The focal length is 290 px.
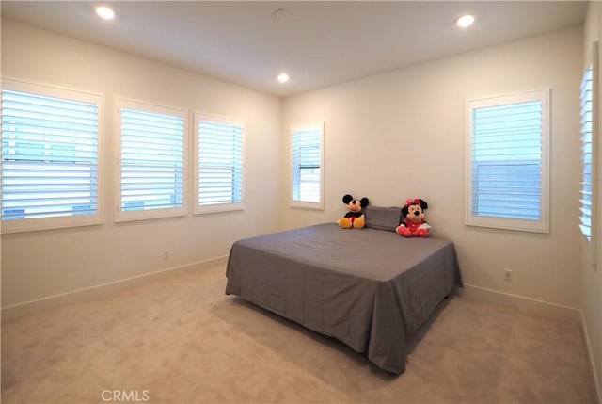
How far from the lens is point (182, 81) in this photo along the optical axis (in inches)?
151

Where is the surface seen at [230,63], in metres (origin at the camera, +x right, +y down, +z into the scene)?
(-0.87, -1.71, 3.62)

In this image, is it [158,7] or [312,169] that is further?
[312,169]

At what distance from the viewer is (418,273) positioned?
2.35 meters

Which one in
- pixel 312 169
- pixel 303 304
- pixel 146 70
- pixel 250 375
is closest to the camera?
pixel 250 375

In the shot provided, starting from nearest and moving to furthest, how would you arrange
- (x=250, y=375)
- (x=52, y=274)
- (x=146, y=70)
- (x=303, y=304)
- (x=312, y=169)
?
(x=250, y=375) → (x=303, y=304) → (x=52, y=274) → (x=146, y=70) → (x=312, y=169)

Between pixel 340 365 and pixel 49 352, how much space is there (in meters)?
2.13

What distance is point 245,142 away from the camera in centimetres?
463

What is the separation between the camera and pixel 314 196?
4.75m

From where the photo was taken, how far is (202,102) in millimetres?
4039

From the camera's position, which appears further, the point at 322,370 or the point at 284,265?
the point at 284,265

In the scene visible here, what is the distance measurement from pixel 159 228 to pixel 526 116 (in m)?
4.24

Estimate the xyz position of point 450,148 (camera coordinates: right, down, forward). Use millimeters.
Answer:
(1704, -613, 3342)

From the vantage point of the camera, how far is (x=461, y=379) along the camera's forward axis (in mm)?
1884

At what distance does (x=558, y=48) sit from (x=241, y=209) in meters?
4.14

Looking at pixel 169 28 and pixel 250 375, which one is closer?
pixel 250 375

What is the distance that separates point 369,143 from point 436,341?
2589 mm

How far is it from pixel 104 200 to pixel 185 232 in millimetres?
1038

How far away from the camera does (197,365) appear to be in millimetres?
2018

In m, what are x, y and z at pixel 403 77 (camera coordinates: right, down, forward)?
(1.30, -1.57, 3.69)

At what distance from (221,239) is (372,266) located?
2748mm

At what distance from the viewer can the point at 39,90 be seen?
2.76m

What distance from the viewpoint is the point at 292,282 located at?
8.22ft
